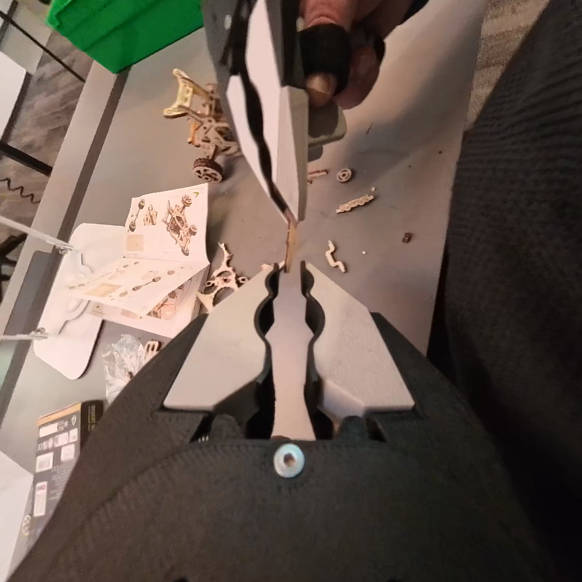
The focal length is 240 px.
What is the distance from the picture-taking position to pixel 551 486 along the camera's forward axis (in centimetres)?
9.6

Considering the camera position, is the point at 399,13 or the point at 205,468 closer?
the point at 205,468

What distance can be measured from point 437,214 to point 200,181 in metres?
0.275

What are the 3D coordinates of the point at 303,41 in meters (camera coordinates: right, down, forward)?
(0.006, -0.130, 0.127)

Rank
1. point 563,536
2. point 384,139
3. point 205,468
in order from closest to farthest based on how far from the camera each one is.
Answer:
point 205,468
point 563,536
point 384,139

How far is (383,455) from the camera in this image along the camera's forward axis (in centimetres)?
5.0

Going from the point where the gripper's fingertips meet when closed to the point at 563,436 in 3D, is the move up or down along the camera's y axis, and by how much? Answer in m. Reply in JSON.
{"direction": "down", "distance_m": 0.062}

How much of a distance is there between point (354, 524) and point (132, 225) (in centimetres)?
39.3

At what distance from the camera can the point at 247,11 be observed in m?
0.125

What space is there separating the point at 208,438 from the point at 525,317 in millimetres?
108

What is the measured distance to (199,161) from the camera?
0.272 meters

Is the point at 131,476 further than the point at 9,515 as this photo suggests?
No

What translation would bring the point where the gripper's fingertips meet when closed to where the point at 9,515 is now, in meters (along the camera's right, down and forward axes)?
(-0.353, 0.297, 0.155)

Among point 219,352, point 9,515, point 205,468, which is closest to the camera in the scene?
point 205,468

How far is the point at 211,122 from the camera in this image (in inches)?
9.56

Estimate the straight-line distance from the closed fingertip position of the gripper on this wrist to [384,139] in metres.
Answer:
0.161

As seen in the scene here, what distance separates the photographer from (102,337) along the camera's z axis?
0.333m

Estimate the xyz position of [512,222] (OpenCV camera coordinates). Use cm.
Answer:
(7.8, -2.4, 8.6)

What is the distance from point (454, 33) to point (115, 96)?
1.882 feet

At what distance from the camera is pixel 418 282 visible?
184mm

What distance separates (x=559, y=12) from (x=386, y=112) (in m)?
0.163

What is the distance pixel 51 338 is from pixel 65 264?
0.121 meters

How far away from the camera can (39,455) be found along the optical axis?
29.4 centimetres

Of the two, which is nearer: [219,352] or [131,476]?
[131,476]

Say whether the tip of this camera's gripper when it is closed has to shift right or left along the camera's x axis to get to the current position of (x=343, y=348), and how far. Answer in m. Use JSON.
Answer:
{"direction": "right", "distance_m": 0.017}

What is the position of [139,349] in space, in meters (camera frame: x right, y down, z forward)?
(-0.176, 0.068, 0.284)

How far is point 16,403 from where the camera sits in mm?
392
